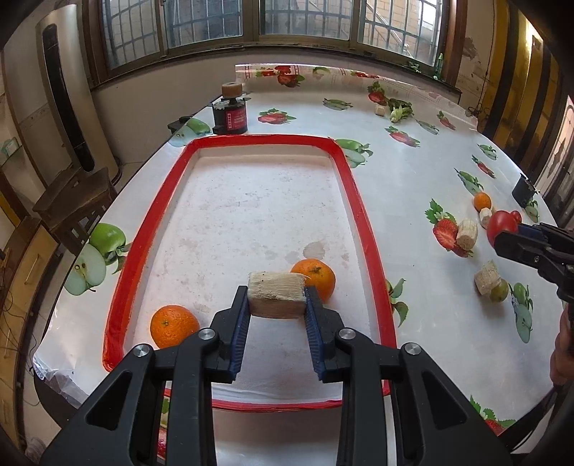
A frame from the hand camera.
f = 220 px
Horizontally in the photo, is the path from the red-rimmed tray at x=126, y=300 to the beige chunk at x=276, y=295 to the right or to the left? right
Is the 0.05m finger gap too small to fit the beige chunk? No
